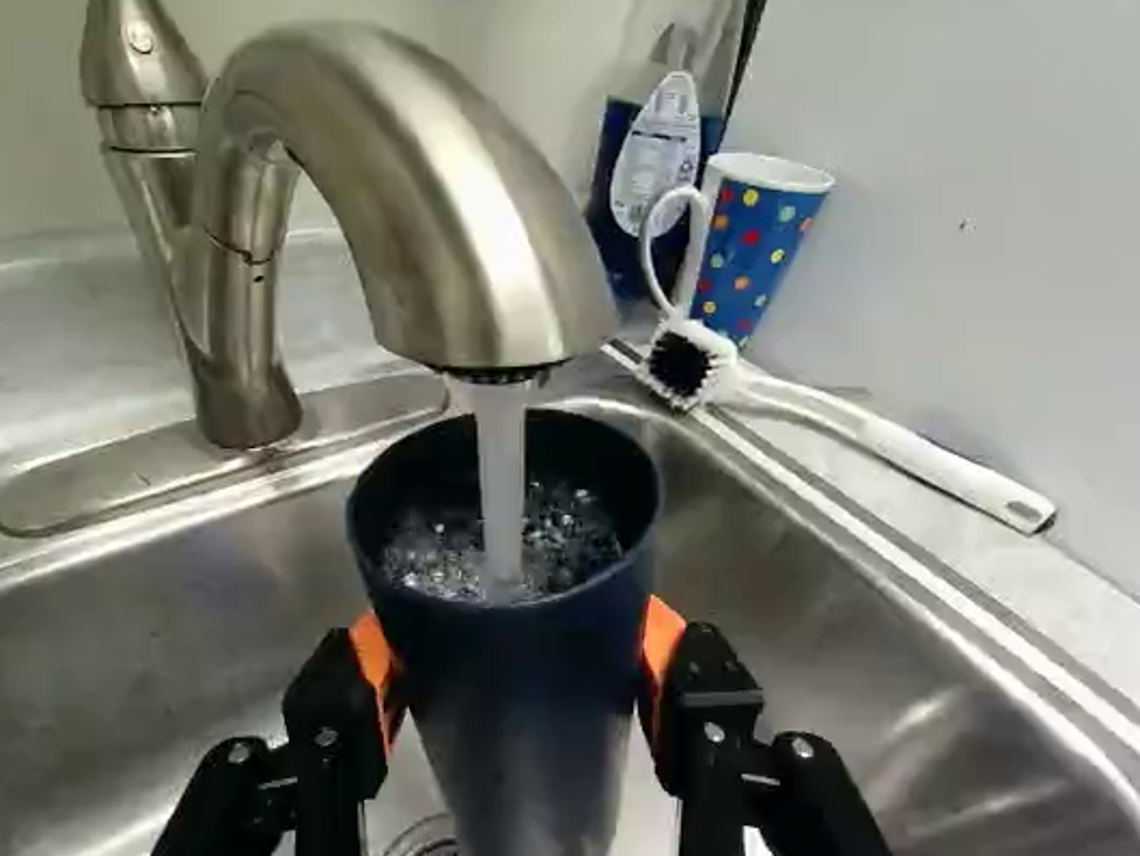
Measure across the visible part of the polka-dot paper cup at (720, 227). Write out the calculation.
True size ≈ 10.6 cm
Edges: (661, 197), (789, 264)
Apparent size = √((789 − 661)² + (264 − 197)²) = 144 px
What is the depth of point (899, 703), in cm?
31.4
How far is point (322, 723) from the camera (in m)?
0.121
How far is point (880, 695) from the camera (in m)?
0.323
